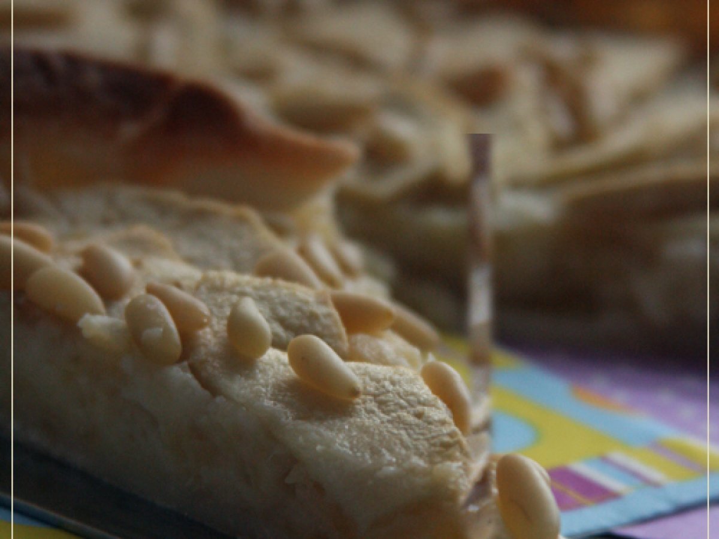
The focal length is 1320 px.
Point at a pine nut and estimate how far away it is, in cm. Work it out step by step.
Pixel: (63, 293)
Edges: (27, 279), (104, 309)
Apparent span = √((104 − 27)² + (309 − 279)²) = 83 px
Physical span ≈ 1.2 cm
Distance = focal length × physical span / apparent span = 1320 × 1.2 / 83 = 19.1 cm
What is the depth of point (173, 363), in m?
0.183
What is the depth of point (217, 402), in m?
0.179
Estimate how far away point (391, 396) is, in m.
0.174
